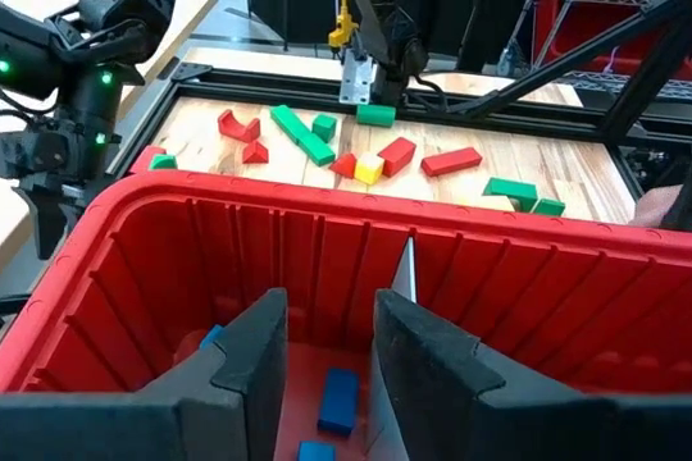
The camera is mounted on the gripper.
Prompt: Does the left side of the frame lie nearer to the red block at pixel <450, 161> than the right side does?
Response: no

Prompt: If a flash went off at the camera, which object would its light reach last, the red block at pixel <450, 161> or the blue block at pixel <338, 404>?
Response: the red block

Prompt: If something is placed just right of the green block at pixel <522, 191> in the picture, is it on the side of the green block at pixel <522, 191> that faces the blue block at pixel <338, 404>?
Response: no

Prompt: In the OpenGL convention, where the camera looks down the negative z axis, which object has a z value nearer to zero, the green block at pixel <522, 191> or the blue block at pixel <338, 404>?
Response: the blue block

Prompt: Sorting the blue block at pixel <338, 404> and the red block at pixel <450, 161> by pixel x in ascending order, which comes first, the blue block at pixel <338, 404> or the red block at pixel <450, 161>?
Response: the blue block

Prompt: Treating the image as a 2D array with row 0 at the bottom, is the blue block at pixel <338, 404> in a higher-numbered row than the red block at pixel <450, 161>?
Response: no

